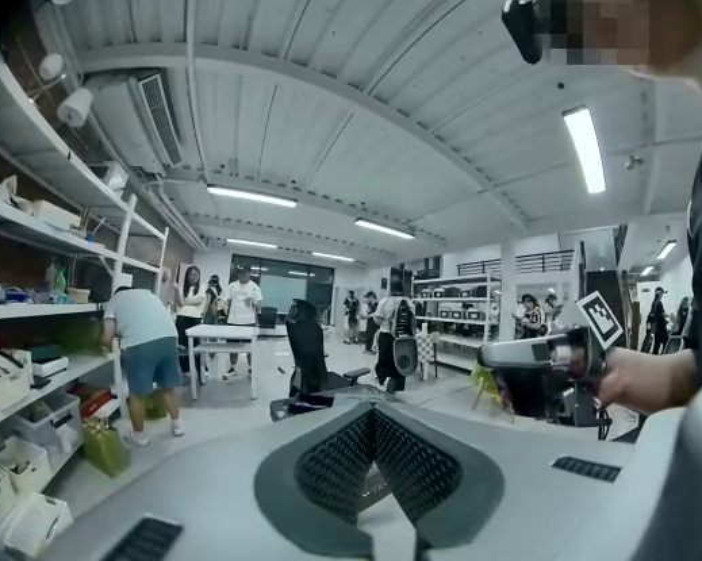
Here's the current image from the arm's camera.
Work out how far the point at 311,346 is from the camera's viewpoint. Use a full sentence.
=> Relative to the camera, the point at 311,346 sits at a depth of 1.34 m.
Who's closer to the camera, the point at 457,350 or the point at 319,289? Use a full sentence.
=> Between the point at 457,350 and the point at 319,289, the one more in the foreground is the point at 457,350.
If you measured from the camera, would the point at 233,200 or the point at 287,385 be closer? Use a full sentence.
=> Between the point at 233,200 and the point at 287,385, the one more in the foreground is the point at 287,385.
How far is the point at 218,373 from where the picture was taken? Use a full sentence.
=> The point at 218,373 has a depth from the camera of 2.57 m.
What's the camera's distance to the point at 436,181? Use a full sentence.
=> From the look of it, the point at 436,181 is 2.48 m from the camera.
Length of the straight line joining the point at 319,289 and the point at 457,350? Use a full sentence.
=> From the point at 319,289 to the point at 457,350 it is 3.89 m.
